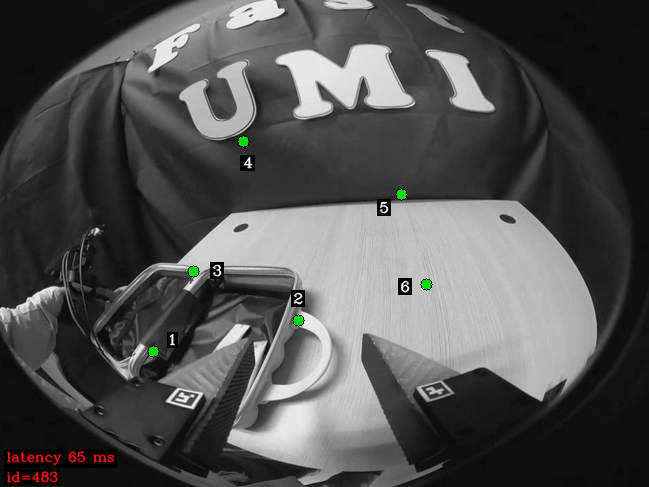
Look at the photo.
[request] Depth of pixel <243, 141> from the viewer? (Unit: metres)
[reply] 0.593 m
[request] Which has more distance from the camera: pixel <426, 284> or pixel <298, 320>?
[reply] pixel <426, 284>
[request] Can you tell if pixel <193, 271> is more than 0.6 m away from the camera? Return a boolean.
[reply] false
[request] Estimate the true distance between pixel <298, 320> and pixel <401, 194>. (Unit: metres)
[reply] 0.565 m
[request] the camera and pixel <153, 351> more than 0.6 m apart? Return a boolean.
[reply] false
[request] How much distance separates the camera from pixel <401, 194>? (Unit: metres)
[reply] 0.677 m
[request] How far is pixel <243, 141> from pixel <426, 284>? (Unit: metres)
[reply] 0.679 m
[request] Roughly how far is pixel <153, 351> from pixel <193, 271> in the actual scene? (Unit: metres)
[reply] 0.236 m
